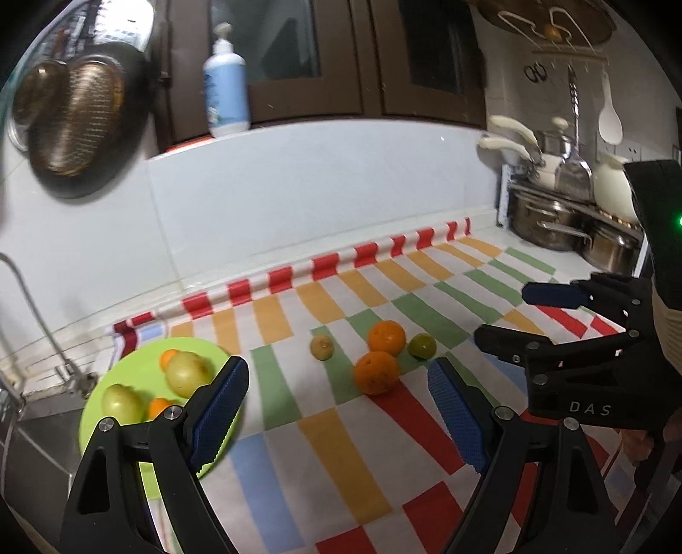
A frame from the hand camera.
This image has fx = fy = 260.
**Work out how far point (296, 493) is from the camera's viewpoint.**
About 6.0 in

**Give me the depth of point (308, 349).**
About 11.5 in

**Where along the depth axis is point (481, 424), counting from the camera?**
About 2.6 in

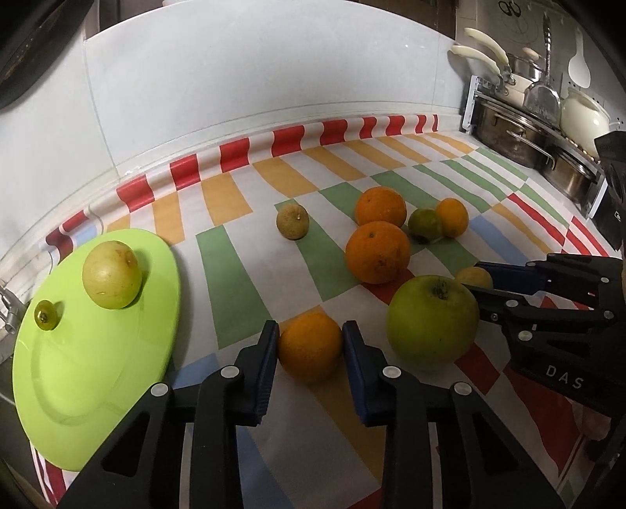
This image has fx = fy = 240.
**Work out how far point (288, 185) is from the camera's viewpoint.**
About 9.7 in

**Give me the depth of point (379, 148).**
About 12.6 in

**Where along the depth axis is point (344, 317), counting from the camera?**
About 5.6 in

